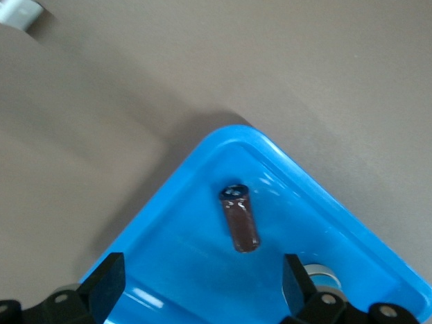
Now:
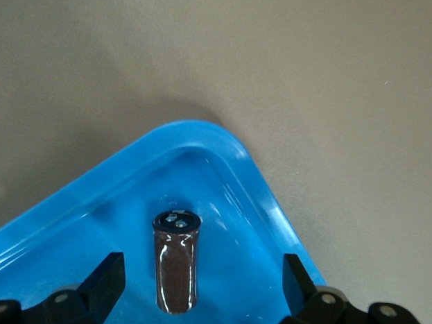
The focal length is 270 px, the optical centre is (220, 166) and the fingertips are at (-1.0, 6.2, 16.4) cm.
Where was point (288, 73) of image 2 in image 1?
[282, 74]
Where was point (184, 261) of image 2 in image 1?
[244, 216]
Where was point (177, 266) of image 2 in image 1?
[240, 219]
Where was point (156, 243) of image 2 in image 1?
[223, 209]
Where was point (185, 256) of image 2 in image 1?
[244, 213]
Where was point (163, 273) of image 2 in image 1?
[232, 225]
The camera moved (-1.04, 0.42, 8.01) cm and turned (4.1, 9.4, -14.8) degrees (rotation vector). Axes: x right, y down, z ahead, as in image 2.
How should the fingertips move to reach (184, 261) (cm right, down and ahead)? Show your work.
Match in image 1: (244, 216)
Lens distortion: small
Without the rotation = (244, 216) rotated by (-4.1, -9.4, 14.8) degrees = (184, 235)
Parallax in y = 235 - 261 = -26 px
Pixels from centre = 235 - 166 = 69 px
Depth = (focal length * move down - pixels from centre * move ahead) / parallax = (270 * 0.42 - 69 * 8.01) / (-26) = (113.4 - 552.69) / (-26) = -439.29 / (-26) = 16.9 cm
Right of the camera = (x - centre x) * depth / focal length = (184 - 220) * 16.9 / 270 = -2.3 cm
Down from the camera = (y - centre y) * depth / focal length = (261 - 166) * 16.9 / 270 = 5.9 cm
Offset = (right, down, depth) - fingertips = (-2.3, 5.9, 16.9) - (-1.0, 6.2, 16.4) = (-1.3, -0.3, 0.5) cm
Between the fingers? yes
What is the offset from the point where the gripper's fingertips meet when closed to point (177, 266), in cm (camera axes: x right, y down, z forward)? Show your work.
Match in image 1: (240, 219)
Lens distortion: small
Without the rotation = (240, 219) rotated by (-4.1, -9.4, 14.8) degrees = (179, 237)
Parallax in y = 237 - 266 = -29 px
Pixels from centre = 237 - 166 = 71 px
Depth = (focal length * move down - pixels from centre * move ahead) / parallax = (270 * 0.42 - 71 * 8.01) / (-29) = (113.4 - 568.71) / (-29) = -455.31 / (-29) = 15.7 cm
Right of the camera = (x - centre x) * depth / focal length = (177 - 220) * 15.7 / 270 = -2.5 cm
Down from the camera = (y - centre y) * depth / focal length = (266 - 166) * 15.7 / 270 = 5.8 cm
Offset = (right, down, depth) - fingertips = (-2.5, 5.8, 15.7) - (-1.0, 6.2, 16.4) = (-1.5, -0.4, -0.7) cm
Between the fingers? yes
